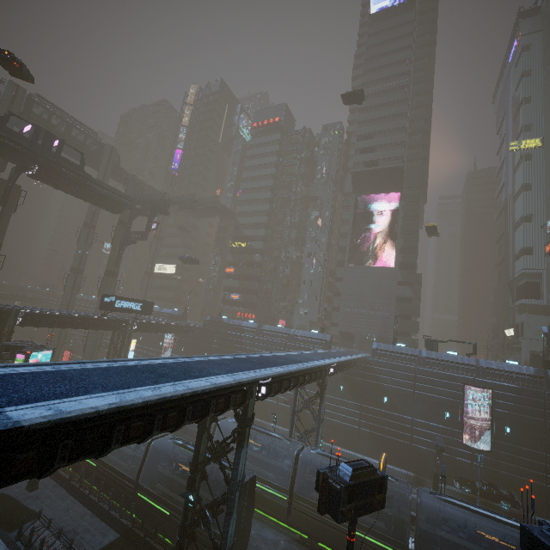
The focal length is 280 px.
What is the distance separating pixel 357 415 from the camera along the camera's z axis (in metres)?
35.9

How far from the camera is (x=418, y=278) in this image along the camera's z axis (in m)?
49.0

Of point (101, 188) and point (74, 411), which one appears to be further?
point (101, 188)

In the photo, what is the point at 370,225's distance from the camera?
71.4 m

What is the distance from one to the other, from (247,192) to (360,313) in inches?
1515

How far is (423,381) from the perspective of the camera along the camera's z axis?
3350 centimetres

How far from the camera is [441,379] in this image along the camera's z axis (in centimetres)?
3294

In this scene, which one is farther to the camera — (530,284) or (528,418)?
(530,284)

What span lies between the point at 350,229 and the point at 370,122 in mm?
21393

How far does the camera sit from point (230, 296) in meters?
61.1

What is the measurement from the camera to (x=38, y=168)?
33.7 metres

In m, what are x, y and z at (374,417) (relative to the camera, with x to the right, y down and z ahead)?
(12.64, 18.12, 35.03)

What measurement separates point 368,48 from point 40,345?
75033mm

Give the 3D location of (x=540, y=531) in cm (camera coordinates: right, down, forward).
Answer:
(843, 813, 872)

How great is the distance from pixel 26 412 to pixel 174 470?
57.7ft

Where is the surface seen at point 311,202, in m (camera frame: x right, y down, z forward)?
(8.30, -16.51, 62.53)

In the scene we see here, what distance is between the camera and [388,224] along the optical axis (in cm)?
7006

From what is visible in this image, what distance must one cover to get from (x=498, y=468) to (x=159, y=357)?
36.8m

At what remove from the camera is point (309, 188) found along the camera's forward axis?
203 ft

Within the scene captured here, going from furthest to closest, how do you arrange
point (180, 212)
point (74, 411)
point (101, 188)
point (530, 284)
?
point (180, 212) → point (530, 284) → point (101, 188) → point (74, 411)

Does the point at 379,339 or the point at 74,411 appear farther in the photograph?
the point at 379,339

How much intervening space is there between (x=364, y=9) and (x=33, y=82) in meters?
76.8

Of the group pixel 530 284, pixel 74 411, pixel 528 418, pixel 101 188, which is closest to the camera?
pixel 74 411
